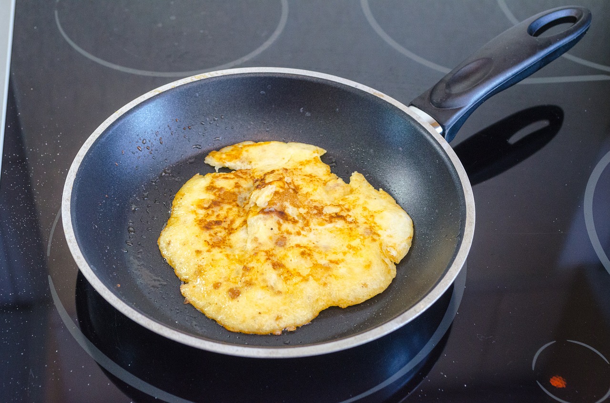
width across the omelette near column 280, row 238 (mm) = 154
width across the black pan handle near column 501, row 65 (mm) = 32
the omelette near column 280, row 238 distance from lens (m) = 0.447
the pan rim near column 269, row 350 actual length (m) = 0.212
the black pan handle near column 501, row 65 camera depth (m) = 0.492
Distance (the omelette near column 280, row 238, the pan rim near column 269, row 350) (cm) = 9.6
